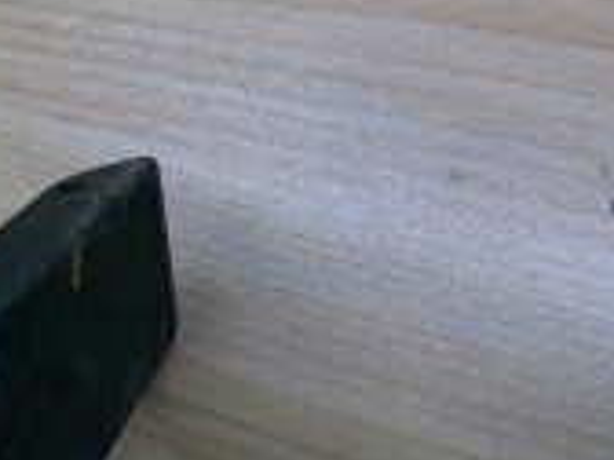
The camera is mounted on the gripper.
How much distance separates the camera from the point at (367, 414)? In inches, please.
3.8
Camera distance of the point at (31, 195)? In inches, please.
4.5
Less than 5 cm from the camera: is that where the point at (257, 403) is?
nope
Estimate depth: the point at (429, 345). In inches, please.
3.9
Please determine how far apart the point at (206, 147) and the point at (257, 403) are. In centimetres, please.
3.7
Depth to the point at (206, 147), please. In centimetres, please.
11.4
